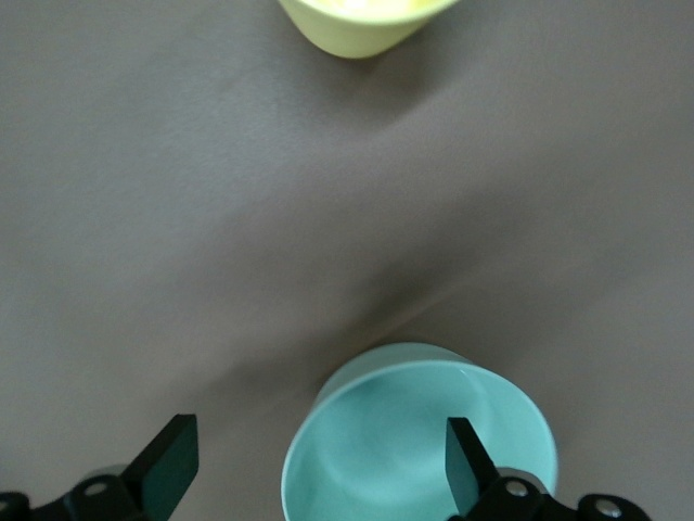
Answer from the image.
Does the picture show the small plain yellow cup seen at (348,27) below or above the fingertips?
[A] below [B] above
B
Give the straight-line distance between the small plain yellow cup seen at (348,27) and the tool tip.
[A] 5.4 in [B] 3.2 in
A
